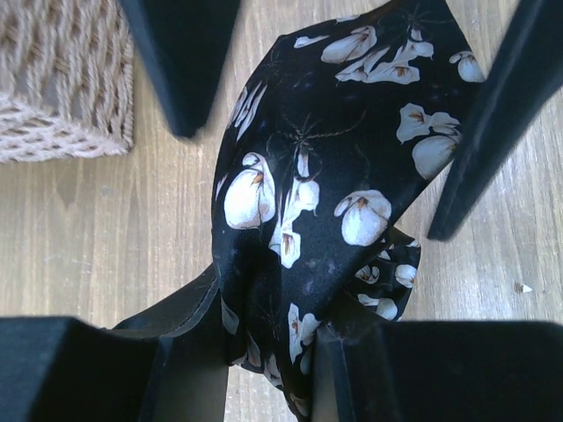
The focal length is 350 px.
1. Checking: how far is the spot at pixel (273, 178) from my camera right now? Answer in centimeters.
The camera is 8.6 centimeters from the spot at pixel (273, 178).
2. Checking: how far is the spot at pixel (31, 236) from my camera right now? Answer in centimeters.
Looks like 31.3 centimeters.
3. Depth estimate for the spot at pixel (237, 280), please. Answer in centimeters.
Close to 9.5 centimeters.
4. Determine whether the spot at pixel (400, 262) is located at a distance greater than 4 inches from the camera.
Yes
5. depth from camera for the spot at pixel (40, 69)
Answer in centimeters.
Its depth is about 21.5 centimeters.
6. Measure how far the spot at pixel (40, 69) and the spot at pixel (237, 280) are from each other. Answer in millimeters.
Roughly 215 millimeters.
